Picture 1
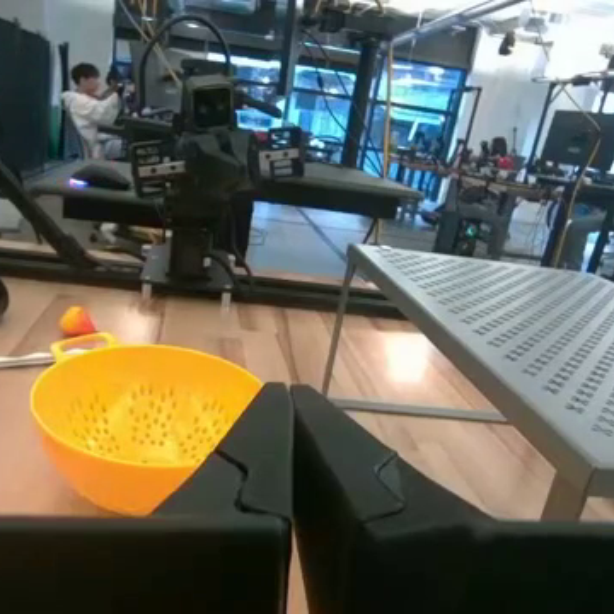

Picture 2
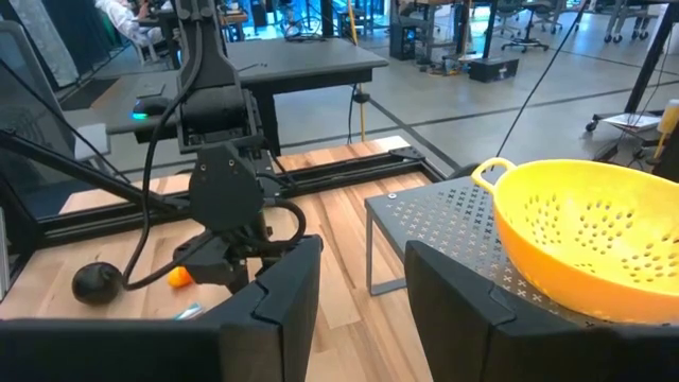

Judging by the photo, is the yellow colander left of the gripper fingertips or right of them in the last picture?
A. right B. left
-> A
